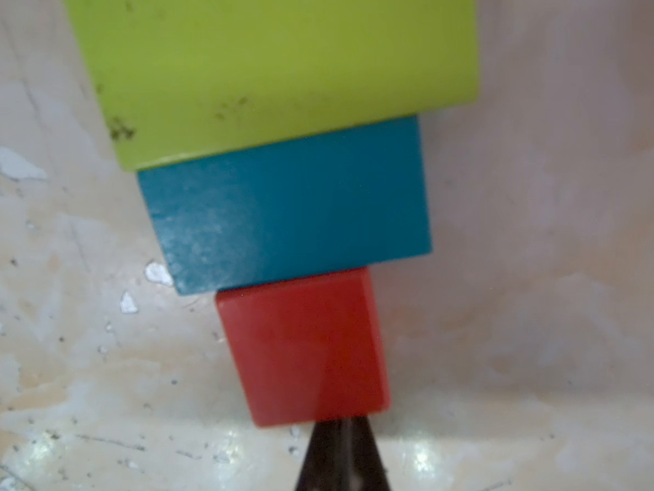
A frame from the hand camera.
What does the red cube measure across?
3.0 centimetres.

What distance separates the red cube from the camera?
7.3 centimetres.

